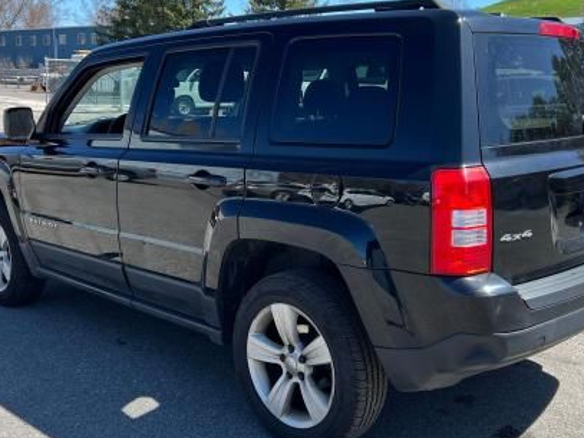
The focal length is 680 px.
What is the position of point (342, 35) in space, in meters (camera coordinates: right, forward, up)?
(0.22, 2.90, 0.79)

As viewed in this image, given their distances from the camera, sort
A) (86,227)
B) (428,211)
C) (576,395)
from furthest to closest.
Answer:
(86,227) → (576,395) → (428,211)

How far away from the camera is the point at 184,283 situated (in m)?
3.50

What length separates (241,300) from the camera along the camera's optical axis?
3.29 meters

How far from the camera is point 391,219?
2.55 m

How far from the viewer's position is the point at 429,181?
8.05 ft

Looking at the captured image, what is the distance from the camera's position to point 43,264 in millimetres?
4625

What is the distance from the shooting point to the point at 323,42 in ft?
9.72

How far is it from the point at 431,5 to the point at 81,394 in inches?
103

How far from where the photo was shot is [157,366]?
398cm

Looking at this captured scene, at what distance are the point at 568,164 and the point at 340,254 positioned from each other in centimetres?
105

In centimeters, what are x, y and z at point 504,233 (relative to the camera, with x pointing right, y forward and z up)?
(80, 253, -5)

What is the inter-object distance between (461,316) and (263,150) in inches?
46.1

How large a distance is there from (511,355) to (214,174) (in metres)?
1.55

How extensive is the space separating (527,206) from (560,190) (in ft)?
0.81

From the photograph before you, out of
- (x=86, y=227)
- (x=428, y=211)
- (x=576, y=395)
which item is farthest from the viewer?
(x=86, y=227)

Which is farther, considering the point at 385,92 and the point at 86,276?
the point at 86,276

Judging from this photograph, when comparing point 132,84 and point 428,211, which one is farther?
point 132,84

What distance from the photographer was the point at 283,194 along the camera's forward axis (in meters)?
2.91

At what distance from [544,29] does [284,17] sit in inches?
47.4

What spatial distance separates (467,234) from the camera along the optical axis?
2.45 metres

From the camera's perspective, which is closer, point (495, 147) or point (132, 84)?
point (495, 147)

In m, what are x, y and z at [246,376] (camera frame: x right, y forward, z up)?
(-0.21, 3.22, -0.74)
